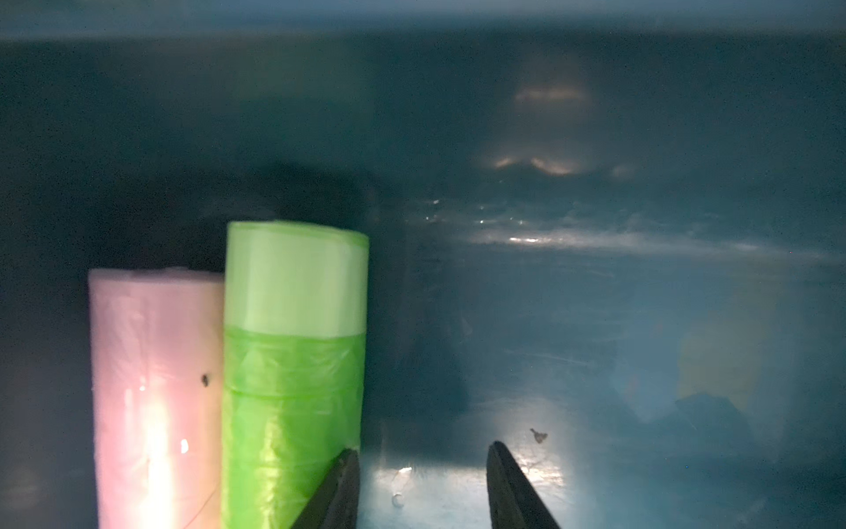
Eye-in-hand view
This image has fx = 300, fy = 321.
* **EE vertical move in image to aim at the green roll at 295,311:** up
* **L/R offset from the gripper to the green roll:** 33 mm to the left
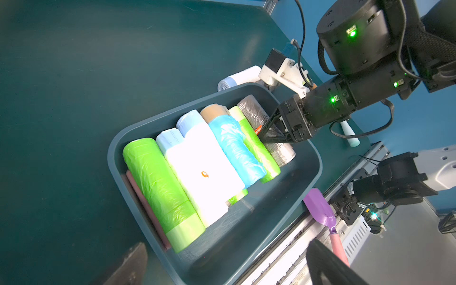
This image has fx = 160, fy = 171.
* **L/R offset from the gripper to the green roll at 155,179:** 87 mm to the left
